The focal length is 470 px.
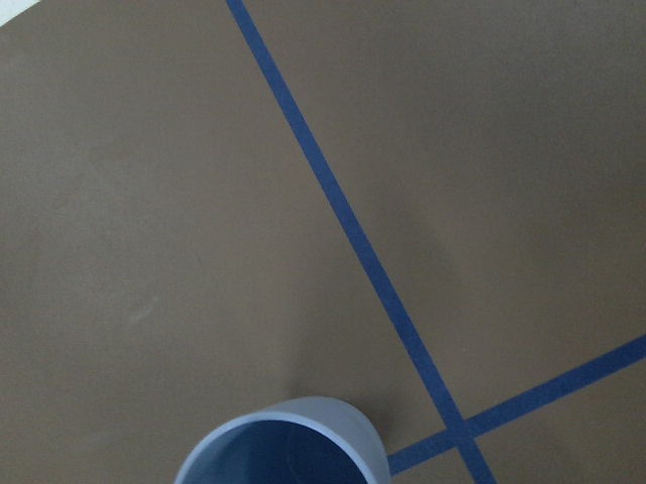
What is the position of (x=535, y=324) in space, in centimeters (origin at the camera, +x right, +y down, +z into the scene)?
(11.3, 4.2, 25.0)

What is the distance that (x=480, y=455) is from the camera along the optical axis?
24.6cm

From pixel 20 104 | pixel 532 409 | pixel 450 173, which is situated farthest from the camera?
pixel 20 104

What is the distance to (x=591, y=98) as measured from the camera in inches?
10.24

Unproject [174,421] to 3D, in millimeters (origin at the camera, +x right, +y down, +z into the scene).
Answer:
(-89, 106, 280)

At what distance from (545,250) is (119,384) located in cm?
26.2

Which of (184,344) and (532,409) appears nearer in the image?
(532,409)

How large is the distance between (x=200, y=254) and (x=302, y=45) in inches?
5.79

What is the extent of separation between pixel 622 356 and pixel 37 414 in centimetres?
34.4

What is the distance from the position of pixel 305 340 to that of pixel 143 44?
22.9 centimetres

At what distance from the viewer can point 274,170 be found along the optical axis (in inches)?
11.42

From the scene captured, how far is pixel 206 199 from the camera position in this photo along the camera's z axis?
0.972 ft

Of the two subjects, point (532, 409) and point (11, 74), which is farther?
point (11, 74)

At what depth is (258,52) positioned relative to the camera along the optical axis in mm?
304

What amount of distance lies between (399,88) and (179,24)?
158 millimetres

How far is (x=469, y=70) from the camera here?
0.904 feet

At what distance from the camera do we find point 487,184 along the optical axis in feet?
0.868

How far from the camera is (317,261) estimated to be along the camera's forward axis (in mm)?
277

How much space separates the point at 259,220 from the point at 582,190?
18.3 centimetres

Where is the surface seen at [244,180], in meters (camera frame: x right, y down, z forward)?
(-0.049, -0.040, 0.293)

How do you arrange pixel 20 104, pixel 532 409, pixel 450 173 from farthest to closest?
pixel 20 104 → pixel 450 173 → pixel 532 409

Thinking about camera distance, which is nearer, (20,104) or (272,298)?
(272,298)

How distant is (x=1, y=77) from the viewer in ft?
1.122
